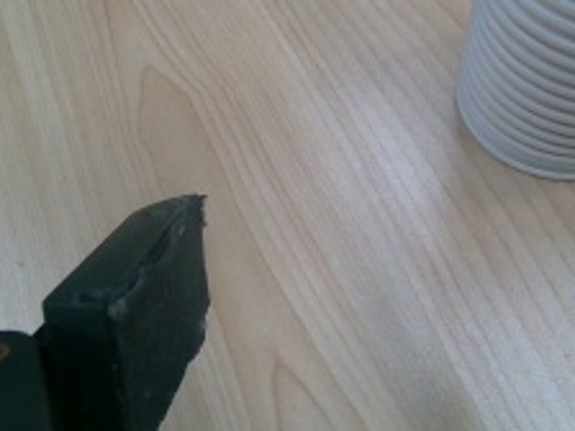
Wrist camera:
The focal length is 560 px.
Determine whether the spot at pixel (386, 250) is positioned at a distance of less than 10 centimeters from the camera.
Answer:
no
The spot at pixel (337, 134) and the spot at pixel (535, 324): distance (centimeters)? Tell me briefly.
Answer:
About 9.2 centimeters.
Tell me: the spot at pixel (98, 196) or the spot at pixel (535, 324), which is nearer the camera? Answer in a sentence.
Answer:
That's the spot at pixel (535, 324).
Quick one: depth of the spot at pixel (376, 178) (centimeters)? Answer in a sentence.
Answer:
It's 18.9 centimeters away.
Which lies at a shorter distance from the camera: the spot at pixel (283, 280) or the spot at pixel (1, 209)? Answer in a sentence.
Answer:
The spot at pixel (283, 280) is the nearer one.
